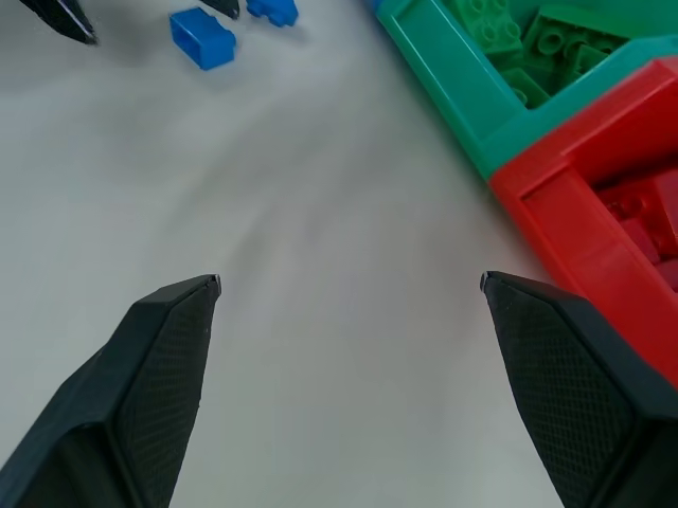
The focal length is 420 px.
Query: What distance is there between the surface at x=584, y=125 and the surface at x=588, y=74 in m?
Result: 0.019
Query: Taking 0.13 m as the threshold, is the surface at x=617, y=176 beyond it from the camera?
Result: yes
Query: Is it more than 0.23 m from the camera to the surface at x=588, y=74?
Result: no
